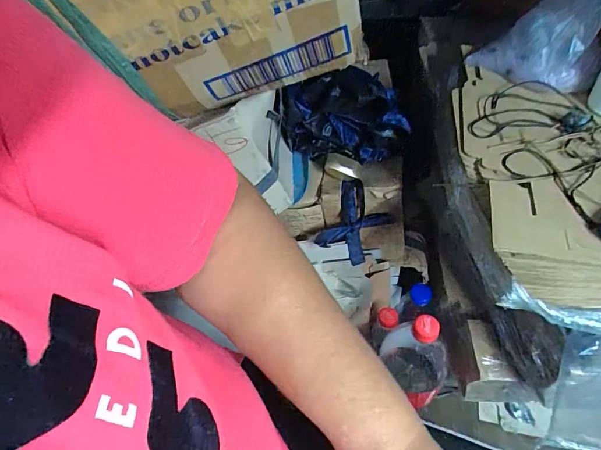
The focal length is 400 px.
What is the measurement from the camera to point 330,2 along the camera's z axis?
0.367 metres

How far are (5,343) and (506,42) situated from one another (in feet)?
1.866

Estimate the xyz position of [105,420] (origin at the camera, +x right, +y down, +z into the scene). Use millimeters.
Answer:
(-62, 63, 127)

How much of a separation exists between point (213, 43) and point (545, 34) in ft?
1.227

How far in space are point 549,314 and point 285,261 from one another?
24.5 centimetres

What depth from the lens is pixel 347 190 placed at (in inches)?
21.15

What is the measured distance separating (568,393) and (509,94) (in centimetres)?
35.8

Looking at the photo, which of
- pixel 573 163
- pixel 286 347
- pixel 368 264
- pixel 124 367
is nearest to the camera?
pixel 124 367

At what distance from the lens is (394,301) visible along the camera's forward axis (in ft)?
2.232

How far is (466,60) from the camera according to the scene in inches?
19.82

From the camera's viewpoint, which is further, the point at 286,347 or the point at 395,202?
the point at 395,202

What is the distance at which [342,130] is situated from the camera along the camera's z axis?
0.531 meters

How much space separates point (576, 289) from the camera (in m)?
0.345

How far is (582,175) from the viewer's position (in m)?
0.385

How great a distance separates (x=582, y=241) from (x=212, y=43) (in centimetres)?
37.9

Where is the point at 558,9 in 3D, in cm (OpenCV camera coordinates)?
(29.3, -24.6, 45.1)

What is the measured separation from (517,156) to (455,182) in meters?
0.064

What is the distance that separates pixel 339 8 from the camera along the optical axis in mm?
374

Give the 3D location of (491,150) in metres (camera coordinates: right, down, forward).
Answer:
(0.198, -0.077, 0.411)

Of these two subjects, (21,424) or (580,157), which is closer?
(21,424)

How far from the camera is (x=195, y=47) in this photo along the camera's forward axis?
0.380 meters

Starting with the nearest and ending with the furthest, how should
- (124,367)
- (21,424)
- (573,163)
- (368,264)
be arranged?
(21,424), (124,367), (573,163), (368,264)

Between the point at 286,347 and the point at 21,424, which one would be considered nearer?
the point at 21,424
